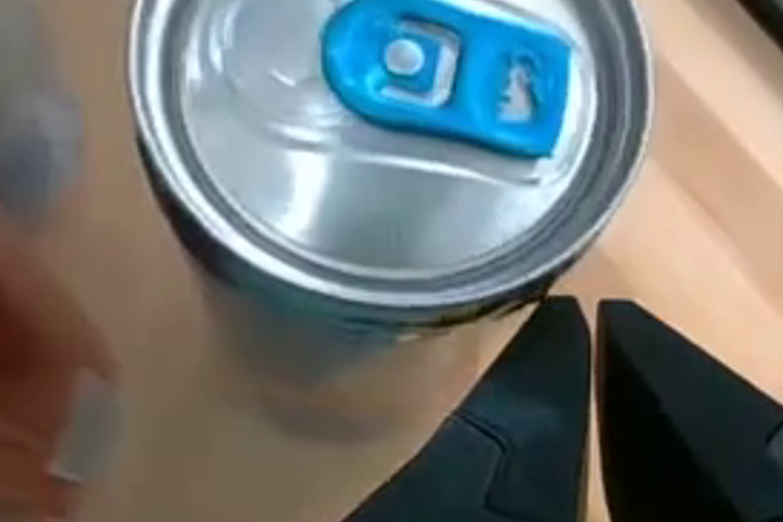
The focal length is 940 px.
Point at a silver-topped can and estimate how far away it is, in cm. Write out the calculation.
Position in the image: (394, 61)
Edges: (148, 165), (633, 4)
Size in pixels = sqrt((633 - 148)^2 + (165 - 4)^2) = 511 px
Actual size: about 6.3 cm
Distance from the camera = focal length * actual size / size in pixels = 940 * 6.3 / 511 = 11.6 cm
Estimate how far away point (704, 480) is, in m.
0.07
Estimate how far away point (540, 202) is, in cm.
11.5
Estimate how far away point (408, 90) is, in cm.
11.4
